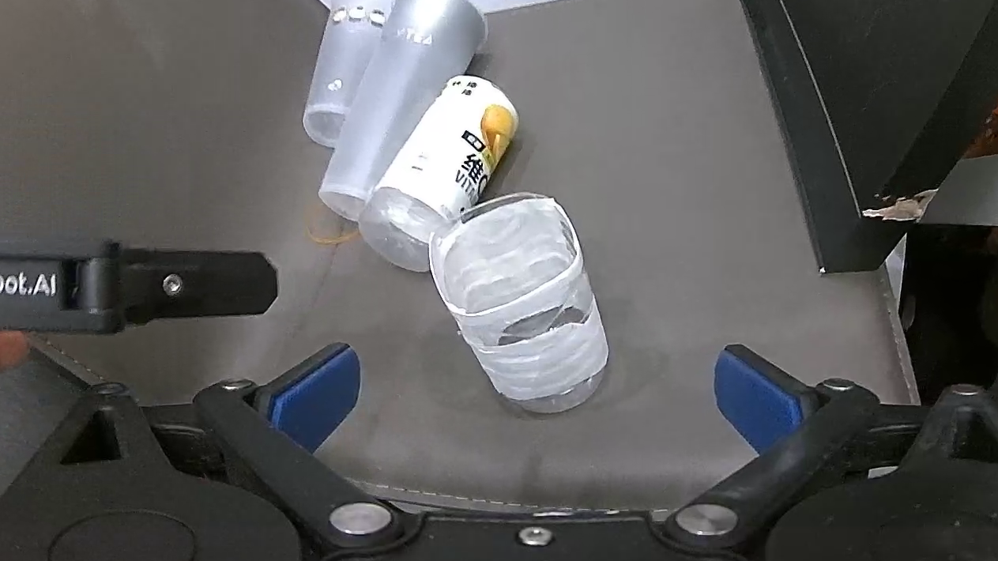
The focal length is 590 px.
Query: need width of the white label at column 446, row 166
A. 0.084 meters B. 0.122 meters C. 0.058 meters
Result: C
Query: what is distance of the white label at column 446, row 166 to the camera
A. 0.357 meters B. 0.180 meters
Result: A
